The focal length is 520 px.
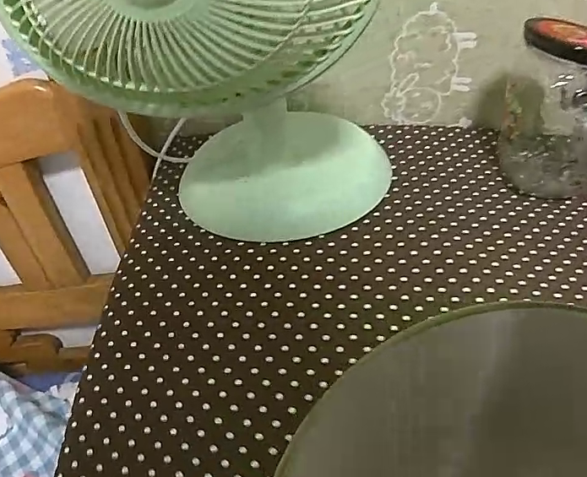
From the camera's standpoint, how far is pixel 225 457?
9.70 inches

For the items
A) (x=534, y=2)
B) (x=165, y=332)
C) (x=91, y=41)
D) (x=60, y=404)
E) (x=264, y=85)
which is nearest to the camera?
(x=91, y=41)

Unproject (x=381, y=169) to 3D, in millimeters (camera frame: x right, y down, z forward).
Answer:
(68, -57, 408)

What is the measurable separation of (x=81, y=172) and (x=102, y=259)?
0.421ft

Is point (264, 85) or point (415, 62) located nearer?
point (264, 85)

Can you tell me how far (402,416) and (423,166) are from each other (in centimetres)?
34.4

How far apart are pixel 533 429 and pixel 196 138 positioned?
435mm

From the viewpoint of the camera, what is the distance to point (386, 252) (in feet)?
1.149

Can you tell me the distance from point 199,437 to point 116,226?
33.3cm

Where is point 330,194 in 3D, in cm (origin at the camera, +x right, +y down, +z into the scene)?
(2.7, -3.3, 38.1)

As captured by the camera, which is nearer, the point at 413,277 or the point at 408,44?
the point at 413,277

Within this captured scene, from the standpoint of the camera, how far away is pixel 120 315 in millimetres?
330

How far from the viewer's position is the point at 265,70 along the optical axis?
0.864 ft

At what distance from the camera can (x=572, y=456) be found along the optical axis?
113 millimetres

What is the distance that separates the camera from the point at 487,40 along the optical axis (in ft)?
1.400

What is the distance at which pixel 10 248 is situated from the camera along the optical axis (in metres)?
0.572

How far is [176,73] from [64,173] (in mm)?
323

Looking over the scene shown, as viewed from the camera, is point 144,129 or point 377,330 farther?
point 144,129

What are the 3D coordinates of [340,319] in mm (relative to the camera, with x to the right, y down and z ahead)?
(29, 49, 309)

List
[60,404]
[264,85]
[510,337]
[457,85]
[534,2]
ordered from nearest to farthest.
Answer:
[510,337]
[264,85]
[534,2]
[457,85]
[60,404]

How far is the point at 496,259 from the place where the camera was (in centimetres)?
33.7

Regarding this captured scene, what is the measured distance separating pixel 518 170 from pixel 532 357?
306 millimetres

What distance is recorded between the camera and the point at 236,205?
382 millimetres
